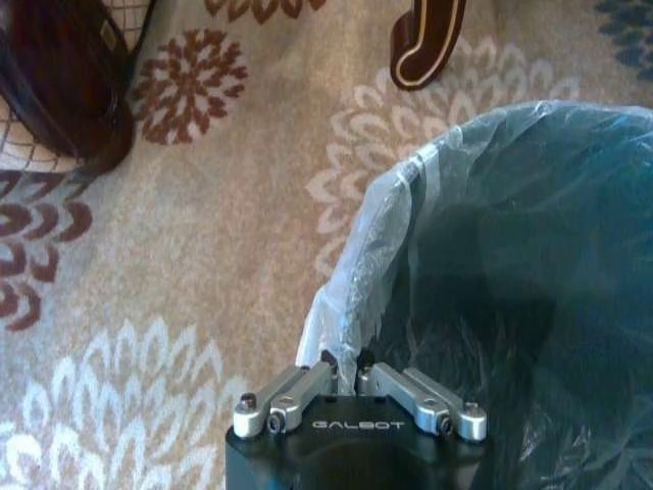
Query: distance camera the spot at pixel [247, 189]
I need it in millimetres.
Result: 508
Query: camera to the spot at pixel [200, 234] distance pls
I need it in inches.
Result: 19.3
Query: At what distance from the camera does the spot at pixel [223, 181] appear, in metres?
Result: 0.518
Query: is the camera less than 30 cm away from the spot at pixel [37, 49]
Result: No.
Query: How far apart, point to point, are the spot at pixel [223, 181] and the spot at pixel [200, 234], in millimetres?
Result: 75
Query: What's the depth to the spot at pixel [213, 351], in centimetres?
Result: 42.5
